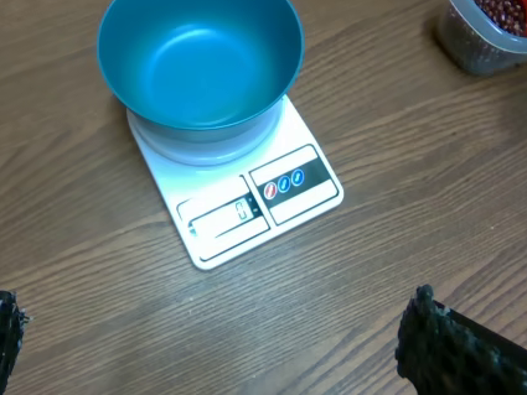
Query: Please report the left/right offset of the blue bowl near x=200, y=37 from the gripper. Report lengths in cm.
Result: left 1.7 cm
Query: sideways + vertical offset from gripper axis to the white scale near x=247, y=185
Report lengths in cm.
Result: right 2.7 cm; down 9.9 cm
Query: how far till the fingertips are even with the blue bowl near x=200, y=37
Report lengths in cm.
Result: 34.4 cm
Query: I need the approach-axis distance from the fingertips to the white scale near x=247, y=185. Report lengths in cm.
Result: 25.3 cm
